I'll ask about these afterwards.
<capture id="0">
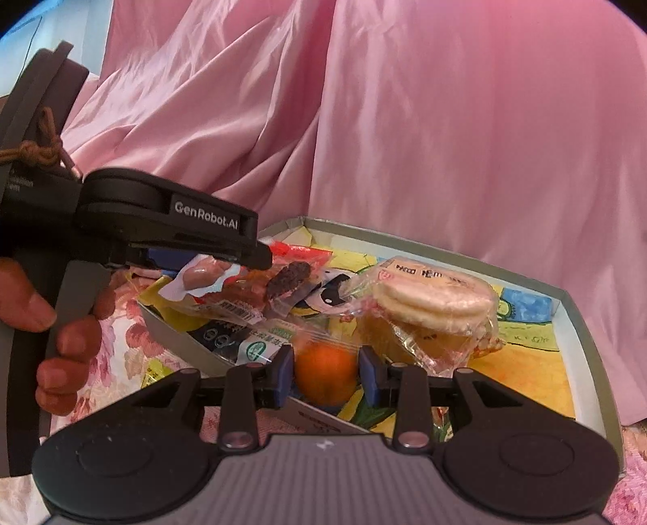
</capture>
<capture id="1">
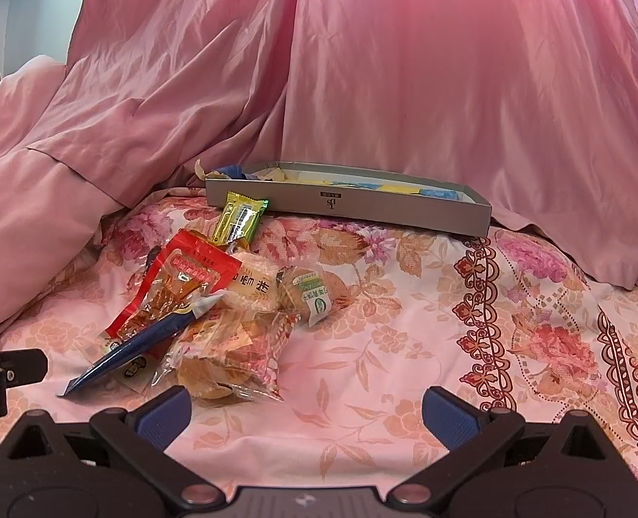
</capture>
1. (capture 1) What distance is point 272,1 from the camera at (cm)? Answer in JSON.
{"value_cm": 53.7}
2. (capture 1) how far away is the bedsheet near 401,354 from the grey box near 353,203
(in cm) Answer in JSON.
{"value_cm": 17.5}
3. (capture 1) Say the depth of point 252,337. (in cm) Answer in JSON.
{"value_cm": 24.7}
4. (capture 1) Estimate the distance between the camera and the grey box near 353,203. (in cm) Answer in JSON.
{"value_cm": 39.6}
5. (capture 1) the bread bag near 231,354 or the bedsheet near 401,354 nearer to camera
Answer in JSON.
{"value": "bread bag"}
